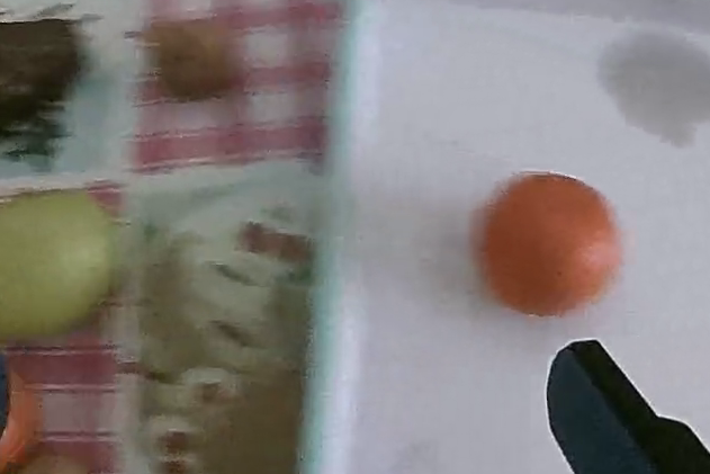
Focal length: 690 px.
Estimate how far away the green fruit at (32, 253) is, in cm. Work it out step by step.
Physical size ≈ 4.0 cm
Endpoints: (7, 203), (72, 330)
Size in the image = √((72 − 7)² + (330 − 203)²) = 143 px
Depth = focal length × physical size ÷ size in the image = 690 × 4.0 ÷ 143 = 19.3 cm
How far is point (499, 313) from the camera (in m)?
0.186
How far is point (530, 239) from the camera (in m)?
0.165
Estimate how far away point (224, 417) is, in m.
0.182
